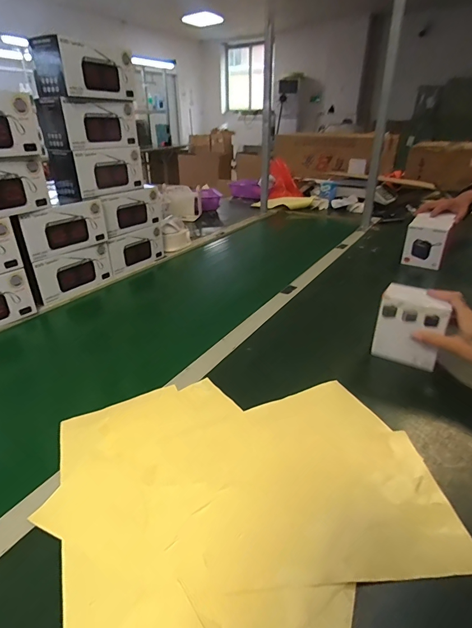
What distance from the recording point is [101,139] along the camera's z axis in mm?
851

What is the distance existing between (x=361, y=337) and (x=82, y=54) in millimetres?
818

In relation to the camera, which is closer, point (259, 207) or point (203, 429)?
point (203, 429)

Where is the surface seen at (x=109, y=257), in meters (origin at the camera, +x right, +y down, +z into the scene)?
(-0.330, -0.147, 0.922)

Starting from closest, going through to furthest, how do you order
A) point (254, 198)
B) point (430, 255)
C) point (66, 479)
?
point (66, 479)
point (430, 255)
point (254, 198)

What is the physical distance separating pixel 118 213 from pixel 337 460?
2.567 feet

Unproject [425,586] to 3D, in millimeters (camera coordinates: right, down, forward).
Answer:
(168, 242, 313)

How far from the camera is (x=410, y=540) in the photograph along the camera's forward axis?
13.64 inches

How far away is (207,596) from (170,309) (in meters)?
1.002

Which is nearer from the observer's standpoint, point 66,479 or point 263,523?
point 263,523

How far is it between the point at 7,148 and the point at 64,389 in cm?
55.2

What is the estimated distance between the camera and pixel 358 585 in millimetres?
312

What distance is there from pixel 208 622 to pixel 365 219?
138.5cm

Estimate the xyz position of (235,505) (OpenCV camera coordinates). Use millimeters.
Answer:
(0, 201, 371)

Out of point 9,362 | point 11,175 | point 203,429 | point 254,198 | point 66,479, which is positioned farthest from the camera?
point 254,198

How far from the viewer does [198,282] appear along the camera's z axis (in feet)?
4.603

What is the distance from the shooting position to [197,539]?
34.1cm

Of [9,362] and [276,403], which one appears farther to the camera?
[9,362]

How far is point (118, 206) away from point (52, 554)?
77.5 centimetres

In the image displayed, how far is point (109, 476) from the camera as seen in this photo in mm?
408

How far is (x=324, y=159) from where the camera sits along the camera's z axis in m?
2.395

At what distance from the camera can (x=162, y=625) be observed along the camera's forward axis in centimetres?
28.6

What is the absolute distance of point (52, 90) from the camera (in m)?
0.768
